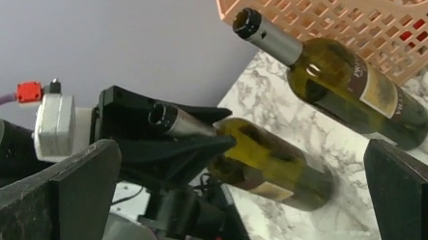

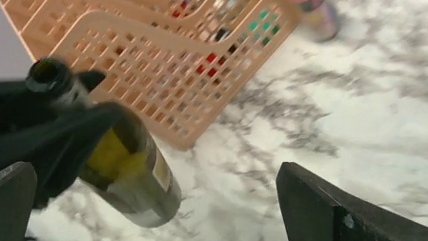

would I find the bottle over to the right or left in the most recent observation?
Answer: left
